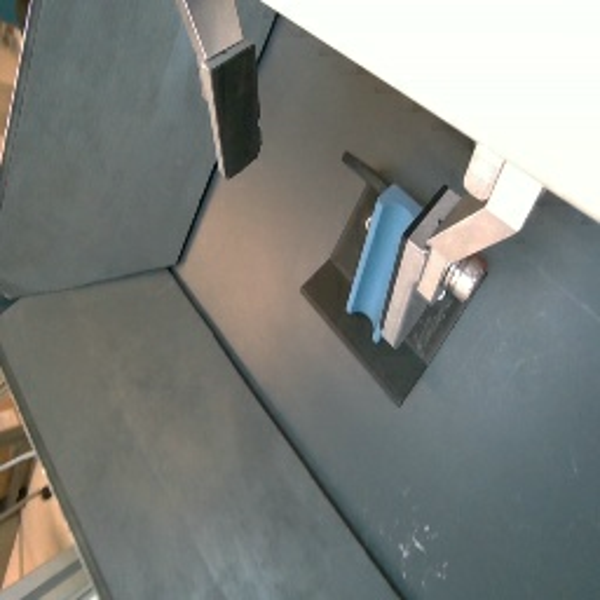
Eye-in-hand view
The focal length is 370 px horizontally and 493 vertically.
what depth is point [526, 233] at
284 millimeters
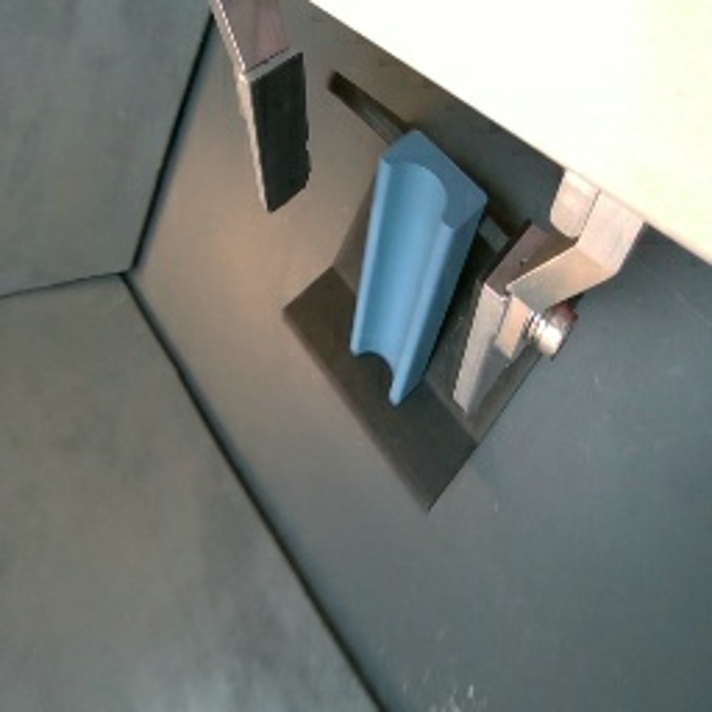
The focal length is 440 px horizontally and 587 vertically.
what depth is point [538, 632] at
232 millimeters
